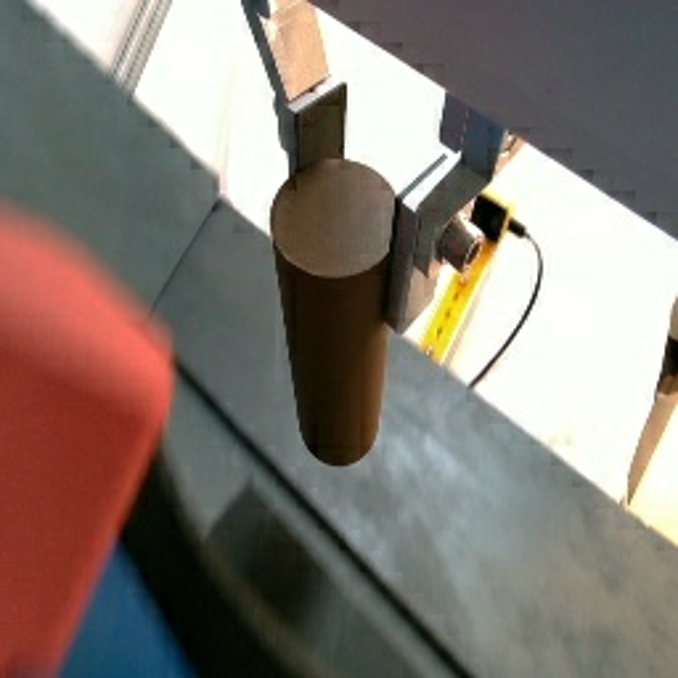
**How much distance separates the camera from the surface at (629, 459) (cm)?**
40.3cm, roughly.

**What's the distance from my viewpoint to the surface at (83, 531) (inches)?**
The camera is 2.5in from the surface at (83, 531).

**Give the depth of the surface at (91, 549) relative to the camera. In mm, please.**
Estimated at 66mm.

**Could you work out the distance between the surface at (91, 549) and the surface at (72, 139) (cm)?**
That's roughly 42.7cm.

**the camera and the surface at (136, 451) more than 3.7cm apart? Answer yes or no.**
Yes

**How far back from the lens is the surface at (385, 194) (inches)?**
5.1in.

